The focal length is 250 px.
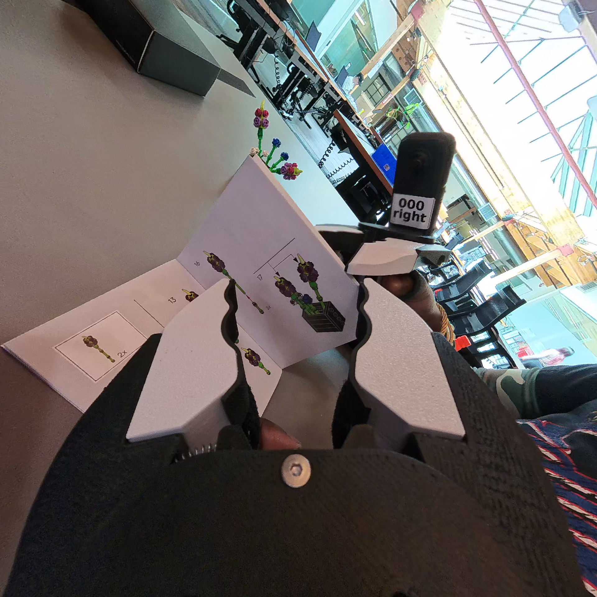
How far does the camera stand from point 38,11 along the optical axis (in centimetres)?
21.8

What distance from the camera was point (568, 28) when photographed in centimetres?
262.9

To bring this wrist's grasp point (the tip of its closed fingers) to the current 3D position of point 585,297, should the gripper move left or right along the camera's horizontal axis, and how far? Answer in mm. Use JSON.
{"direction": "right", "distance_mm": 5466}

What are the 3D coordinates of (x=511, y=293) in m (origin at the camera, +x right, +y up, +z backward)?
(1.826, 0.041, -2.143)

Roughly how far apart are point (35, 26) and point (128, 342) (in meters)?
0.286

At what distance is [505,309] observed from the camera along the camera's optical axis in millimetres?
2055

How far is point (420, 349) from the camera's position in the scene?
82mm

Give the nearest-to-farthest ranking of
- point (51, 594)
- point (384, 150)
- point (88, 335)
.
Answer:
point (51, 594) < point (88, 335) < point (384, 150)

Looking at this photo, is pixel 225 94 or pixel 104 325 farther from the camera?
pixel 225 94

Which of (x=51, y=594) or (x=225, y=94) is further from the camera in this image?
(x=225, y=94)

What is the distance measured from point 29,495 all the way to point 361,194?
2.185 meters

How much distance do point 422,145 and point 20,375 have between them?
0.961 feet

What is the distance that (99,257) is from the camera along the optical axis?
15.0 cm

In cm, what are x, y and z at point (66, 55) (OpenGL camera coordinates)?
(-20.0, 20.9, -21.5)

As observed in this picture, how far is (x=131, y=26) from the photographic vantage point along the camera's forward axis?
10.20 inches

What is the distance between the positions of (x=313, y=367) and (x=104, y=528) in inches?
8.13

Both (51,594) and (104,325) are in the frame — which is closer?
(51,594)

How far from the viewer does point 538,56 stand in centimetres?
427.5

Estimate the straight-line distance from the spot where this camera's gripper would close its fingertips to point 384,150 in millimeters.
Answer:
1980

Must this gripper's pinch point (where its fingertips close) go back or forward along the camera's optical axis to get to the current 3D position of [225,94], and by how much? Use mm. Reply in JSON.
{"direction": "forward", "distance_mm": 304}

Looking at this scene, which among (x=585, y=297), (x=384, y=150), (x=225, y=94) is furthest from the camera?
(x=585, y=297)

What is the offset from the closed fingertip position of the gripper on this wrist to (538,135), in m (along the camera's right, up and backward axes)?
(4.711, 3.191, -4.781)

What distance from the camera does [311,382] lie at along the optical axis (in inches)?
9.04

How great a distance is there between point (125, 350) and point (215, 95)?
0.461 meters

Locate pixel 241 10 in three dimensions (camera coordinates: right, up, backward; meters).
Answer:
(-0.609, 3.075, -2.673)

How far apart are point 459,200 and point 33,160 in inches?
235.24

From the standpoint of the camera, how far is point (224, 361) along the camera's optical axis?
7.8cm
